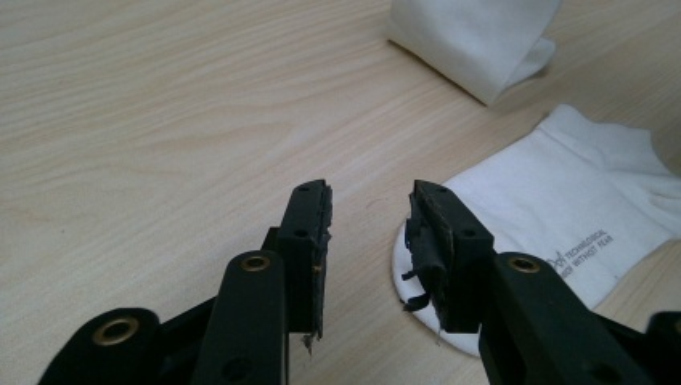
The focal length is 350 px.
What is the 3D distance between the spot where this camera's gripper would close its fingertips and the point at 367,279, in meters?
0.041

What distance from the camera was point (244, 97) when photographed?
0.186 meters

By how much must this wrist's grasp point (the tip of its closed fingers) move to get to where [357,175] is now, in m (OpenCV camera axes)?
(-0.002, -0.016, 0.056)

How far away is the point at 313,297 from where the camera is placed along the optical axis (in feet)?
0.254

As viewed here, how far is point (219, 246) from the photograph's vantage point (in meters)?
0.141

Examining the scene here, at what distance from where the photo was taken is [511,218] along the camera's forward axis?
0.168 meters

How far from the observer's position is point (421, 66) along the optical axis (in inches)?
8.71

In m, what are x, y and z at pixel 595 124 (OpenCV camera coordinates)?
(0.159, -0.043, 0.216)

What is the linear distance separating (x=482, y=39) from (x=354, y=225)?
0.131 metres

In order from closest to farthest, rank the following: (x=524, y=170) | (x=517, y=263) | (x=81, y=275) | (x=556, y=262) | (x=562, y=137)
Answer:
(x=517, y=263) → (x=81, y=275) → (x=556, y=262) → (x=524, y=170) → (x=562, y=137)

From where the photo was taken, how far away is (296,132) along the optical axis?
17.8 cm

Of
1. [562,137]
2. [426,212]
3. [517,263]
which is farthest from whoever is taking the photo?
[562,137]

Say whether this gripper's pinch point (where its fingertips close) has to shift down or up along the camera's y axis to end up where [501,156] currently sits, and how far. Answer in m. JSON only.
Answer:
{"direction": "up", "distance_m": 0.027}

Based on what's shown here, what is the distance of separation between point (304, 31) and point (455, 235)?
0.192 m

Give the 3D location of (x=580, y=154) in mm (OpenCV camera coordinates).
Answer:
(138, -22, 200)

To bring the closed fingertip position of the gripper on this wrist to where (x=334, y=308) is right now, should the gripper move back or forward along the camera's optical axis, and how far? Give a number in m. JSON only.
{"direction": "forward", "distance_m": 0.021}

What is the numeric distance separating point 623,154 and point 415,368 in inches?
7.22

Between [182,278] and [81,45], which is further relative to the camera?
[81,45]

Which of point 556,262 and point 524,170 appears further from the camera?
point 524,170

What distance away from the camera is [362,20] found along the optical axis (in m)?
0.239

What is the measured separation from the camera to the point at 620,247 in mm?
170

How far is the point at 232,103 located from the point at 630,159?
23.1 cm

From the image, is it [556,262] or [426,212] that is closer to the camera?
[426,212]

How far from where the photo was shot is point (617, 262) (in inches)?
6.49

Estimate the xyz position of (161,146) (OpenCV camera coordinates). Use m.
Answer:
(-0.084, -0.022, 0.162)

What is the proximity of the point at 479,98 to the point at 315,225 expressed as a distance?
0.561ft

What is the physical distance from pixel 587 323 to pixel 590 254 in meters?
0.136
